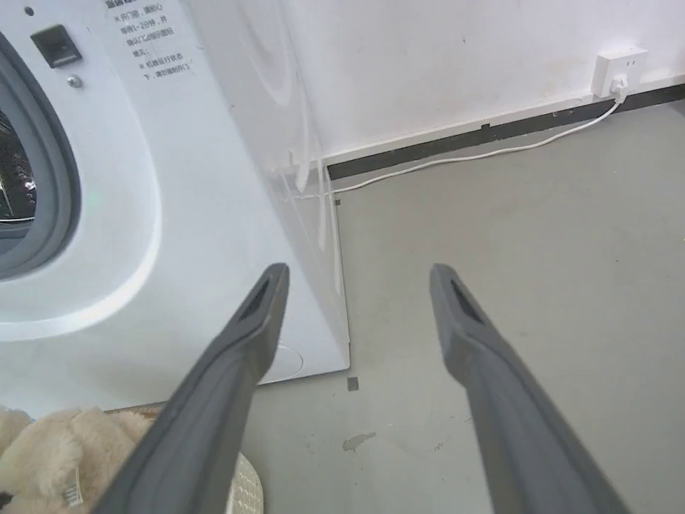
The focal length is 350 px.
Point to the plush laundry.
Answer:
(31, 456)

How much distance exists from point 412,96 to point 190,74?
65.4 cm

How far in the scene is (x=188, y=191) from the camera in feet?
0.909

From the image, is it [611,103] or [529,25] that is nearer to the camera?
[529,25]

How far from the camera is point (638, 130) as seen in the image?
764 mm

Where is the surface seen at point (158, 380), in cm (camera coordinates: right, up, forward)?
(-25.9, -17.3, 49.0)

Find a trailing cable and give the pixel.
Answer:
(467, 157)

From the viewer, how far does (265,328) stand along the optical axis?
3.44 inches

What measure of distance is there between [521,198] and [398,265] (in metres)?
0.296

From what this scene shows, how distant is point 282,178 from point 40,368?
16.44 inches

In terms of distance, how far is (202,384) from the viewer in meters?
0.071

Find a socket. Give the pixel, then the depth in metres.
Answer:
(618, 72), 0.733 metres

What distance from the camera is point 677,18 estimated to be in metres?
0.688

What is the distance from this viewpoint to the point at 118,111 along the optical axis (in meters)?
0.249

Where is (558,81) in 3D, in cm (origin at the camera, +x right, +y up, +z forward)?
(48.3, 39.3, 75.5)

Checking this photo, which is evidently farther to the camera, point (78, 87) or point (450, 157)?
point (450, 157)

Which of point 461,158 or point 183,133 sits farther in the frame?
point 461,158

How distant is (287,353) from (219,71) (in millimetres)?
343

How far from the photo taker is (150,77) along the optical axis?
0.218 m

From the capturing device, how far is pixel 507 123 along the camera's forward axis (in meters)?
0.808
